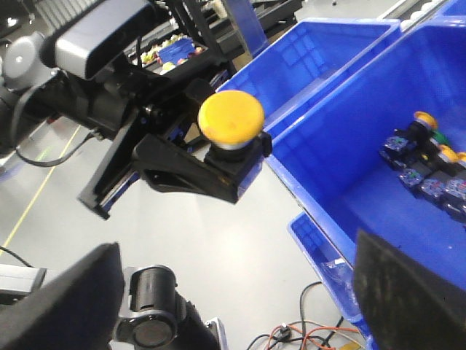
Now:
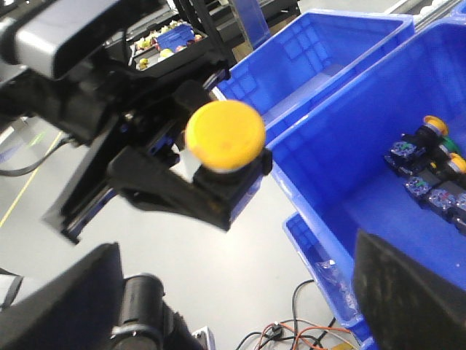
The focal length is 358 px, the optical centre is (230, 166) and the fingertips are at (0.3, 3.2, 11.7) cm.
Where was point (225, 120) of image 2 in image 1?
[230, 105]
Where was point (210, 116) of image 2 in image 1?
[218, 102]
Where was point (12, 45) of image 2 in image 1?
[52, 52]
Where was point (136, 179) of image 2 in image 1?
[157, 160]
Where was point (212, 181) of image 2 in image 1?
[221, 160]
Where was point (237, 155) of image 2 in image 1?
[241, 133]
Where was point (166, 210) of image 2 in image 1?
[183, 190]
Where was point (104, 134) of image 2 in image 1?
[127, 125]
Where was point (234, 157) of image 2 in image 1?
[239, 134]
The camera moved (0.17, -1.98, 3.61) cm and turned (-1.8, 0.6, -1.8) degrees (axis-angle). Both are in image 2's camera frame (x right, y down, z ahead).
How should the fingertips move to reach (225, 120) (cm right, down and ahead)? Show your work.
Match in image 1: (230, 105)
Lens distortion: small
Corrected for the turn = (230, 105) rotated by (1.8, -0.6, 1.8) degrees = (228, 93)
Parallax in y = 93 − 120 = -27 px
Pixels from centre = 93 − 166 = -73 px
Depth = (focal length × move down − pixels from centre × move ahead) ÷ parallax = (358 × (-1.98) − (-73) × 3.61) ÷ (-27) = (-708.84 − (-263.53)) ÷ (-27) = -445.31 ÷ (-27) = 16.5 cm
Right of the camera = (x − centre x) × depth ÷ focal length = (225 − 230) × 16.5 ÷ 358 = -0.2 cm
Down from the camera = (y − centre y) × depth ÷ focal length = (120 − 166) × 16.5 ÷ 358 = -2.1 cm
Offset = (right, down, depth) − fingertips = (-0.2, -2.1, 16.5) − (0.3, 3.2, 11.7) = (-0.5, -5.3, 4.8) cm
If I closed now, would that point be between the fingertips? no
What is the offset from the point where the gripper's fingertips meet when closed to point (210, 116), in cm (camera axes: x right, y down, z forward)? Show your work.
Match in image 1: (218, 102)
Lens distortion: small
Corrected for the turn = (218, 102) rotated by (1.8, -0.6, 1.8) degrees = (216, 90)
Parallax in y = 90 − 116 = -26 px
Pixels from centre = 90 − 166 = -76 px
Depth = (focal length × move down − pixels from centre × move ahead) ÷ parallax = (358 × (-1.98) − (-76) × 3.61) ÷ (-26) = (-708.84 − (-274.36)) ÷ (-26) = -434.48 ÷ (-26) = 16.7 cm
Right of the camera = (x − centre x) × depth ÷ focal length = (210 − 230) × 16.7 ÷ 358 = -0.9 cm
Down from the camera = (y − centre y) × depth ÷ focal length = (116 − 166) × 16.7 ÷ 358 = -2.3 cm
Offset = (right, down, depth) − fingertips = (-0.9, -2.3, 16.7) − (0.3, 3.2, 11.7) = (-1.2, -5.5, 5.0) cm
If I closed now, would that point be between the fingertips? no
